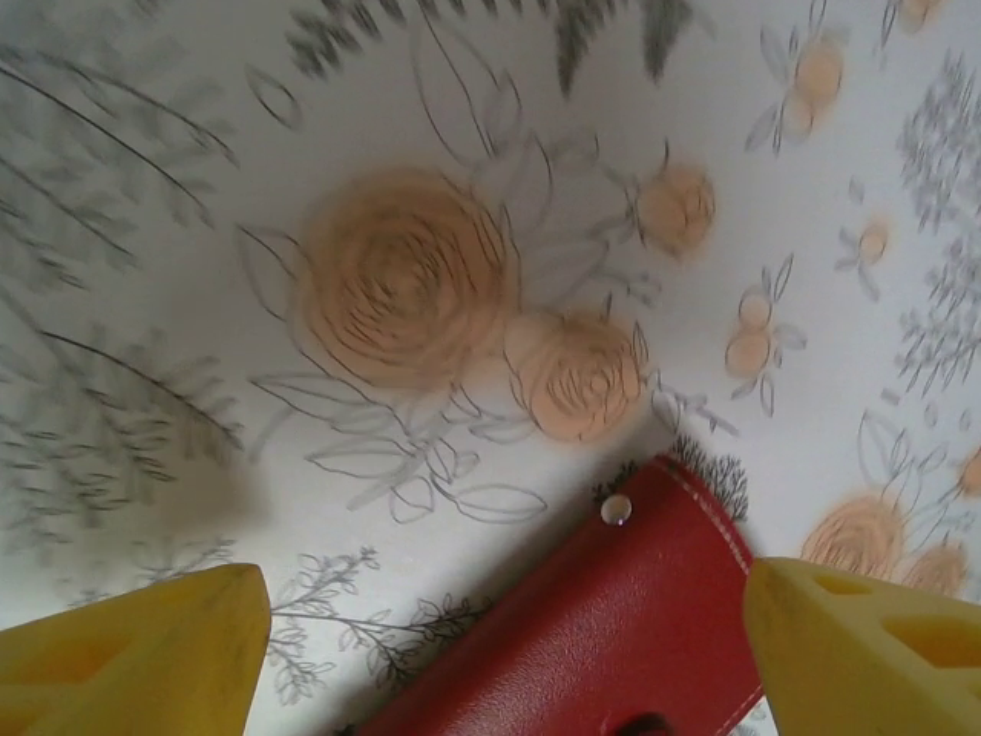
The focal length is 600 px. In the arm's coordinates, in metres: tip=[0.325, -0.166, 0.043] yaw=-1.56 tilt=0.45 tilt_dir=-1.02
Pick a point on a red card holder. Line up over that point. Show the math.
Red card holder: at (621, 637)
Spot straight below the gripper: (450, 510)
Error right in the image ≈ 0.032 m
Error up in the image ≈ -0.027 m
Image right, in the arm's axes = (cos(yaw), sin(yaw)) = (cos(-1.56), sin(-1.56)) = (0.011, -1.000)
Image up, in the arm's axes = (-sin(yaw), cos(yaw)) = (1.000, 0.011)
Move = error right · image right + error up · image up = 0.032 · (0.011, -1.000) + (-0.027) · (1.000, 0.011) = (-0.027, -0.032) m
New position = tip + move = (0.325, -0.166) + (-0.027, -0.032) = (0.298, -0.198) m
Distance to move = √((-0.027)² + (-0.032)²) = 0.042 m
Lined up to begin with (within 0.02 m)? 0.042 ≥ 0.02, so no
